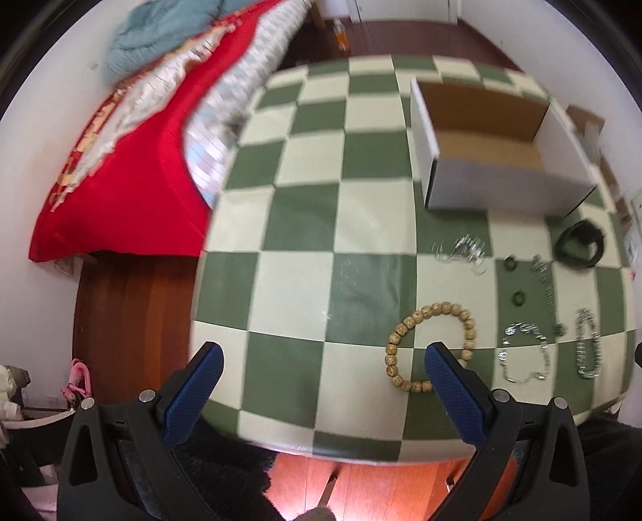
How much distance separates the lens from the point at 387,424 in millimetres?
169

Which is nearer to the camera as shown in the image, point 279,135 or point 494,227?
point 494,227

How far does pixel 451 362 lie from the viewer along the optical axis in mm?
88

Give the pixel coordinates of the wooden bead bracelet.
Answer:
(469,333)

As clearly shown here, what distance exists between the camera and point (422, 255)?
8.00 inches

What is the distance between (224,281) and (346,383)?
6.20 inches

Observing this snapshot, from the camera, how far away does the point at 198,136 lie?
319mm

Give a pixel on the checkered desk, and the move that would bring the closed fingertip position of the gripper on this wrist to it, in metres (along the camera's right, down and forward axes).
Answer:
(297, 281), offset (-0.023, -0.026, 0.094)

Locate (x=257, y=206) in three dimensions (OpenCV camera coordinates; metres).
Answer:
(-0.073, -0.073, 0.260)

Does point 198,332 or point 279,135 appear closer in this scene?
point 198,332

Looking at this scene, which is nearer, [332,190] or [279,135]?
[332,190]

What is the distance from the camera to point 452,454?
14.6 cm

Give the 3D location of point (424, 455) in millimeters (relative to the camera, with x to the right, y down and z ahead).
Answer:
(86, 156, 153)

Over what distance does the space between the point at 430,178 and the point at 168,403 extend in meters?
0.22

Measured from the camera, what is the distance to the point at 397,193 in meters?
0.23

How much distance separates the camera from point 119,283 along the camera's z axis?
3.026 feet

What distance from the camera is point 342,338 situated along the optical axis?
200 mm

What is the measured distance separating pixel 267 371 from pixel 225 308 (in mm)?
77

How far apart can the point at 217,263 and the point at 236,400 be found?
0.14m
